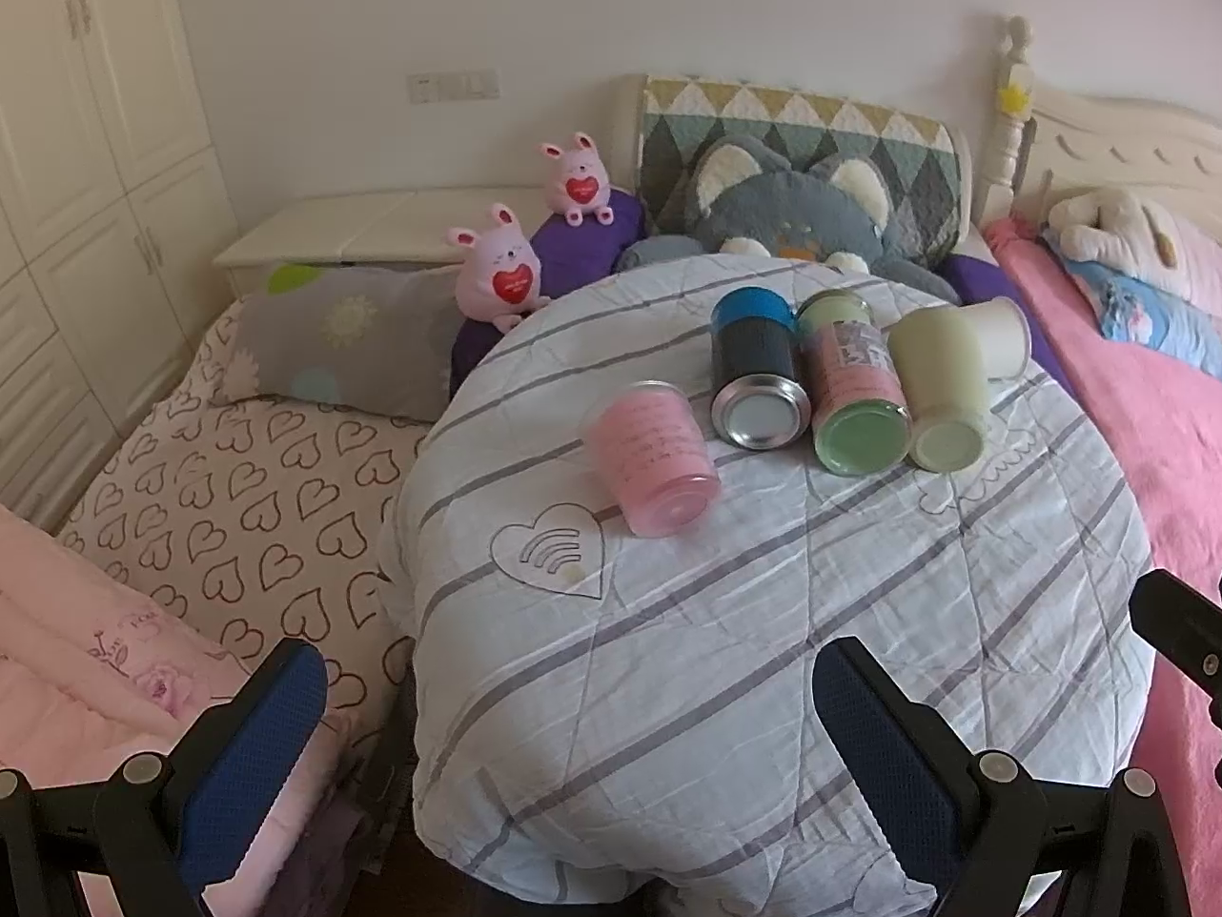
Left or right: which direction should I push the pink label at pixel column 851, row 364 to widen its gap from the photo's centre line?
right
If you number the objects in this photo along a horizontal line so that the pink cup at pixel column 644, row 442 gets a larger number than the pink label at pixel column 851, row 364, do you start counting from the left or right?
right
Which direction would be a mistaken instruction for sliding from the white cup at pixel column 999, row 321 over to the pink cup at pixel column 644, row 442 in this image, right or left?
right
